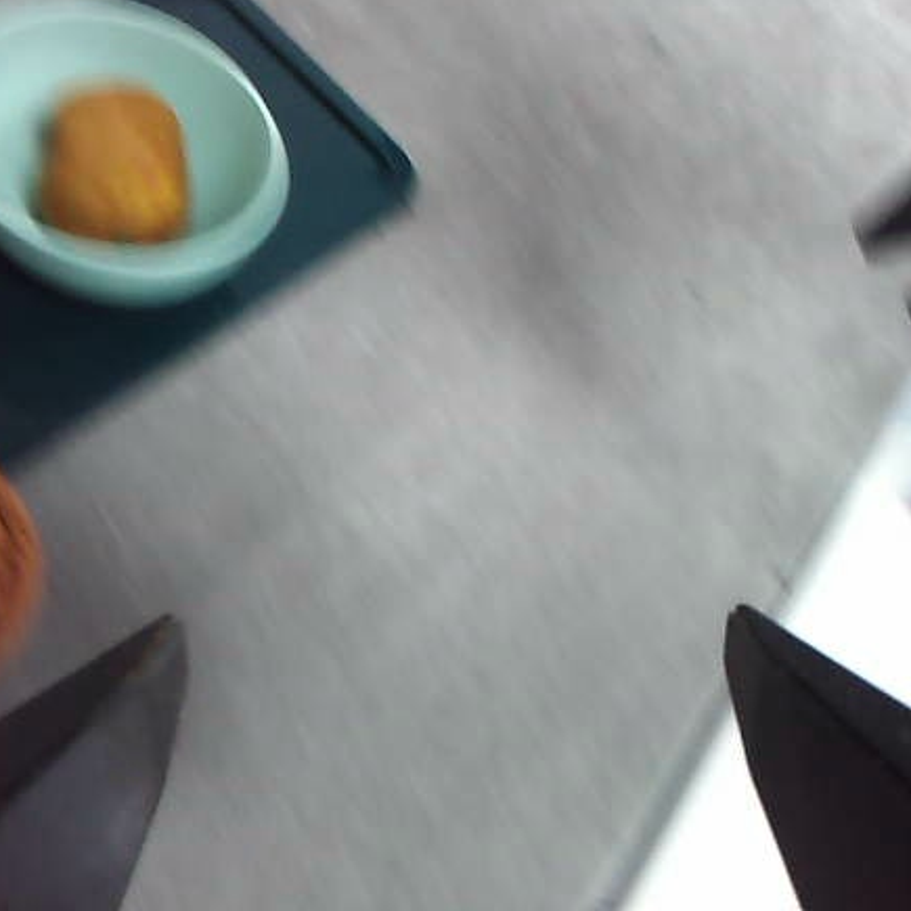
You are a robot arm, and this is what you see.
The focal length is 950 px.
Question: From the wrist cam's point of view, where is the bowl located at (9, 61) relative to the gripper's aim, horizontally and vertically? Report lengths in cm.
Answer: left by 17.5 centimeters and up by 6.8 centimeters

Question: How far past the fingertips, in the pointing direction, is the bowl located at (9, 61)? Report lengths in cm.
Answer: 28.9 centimeters

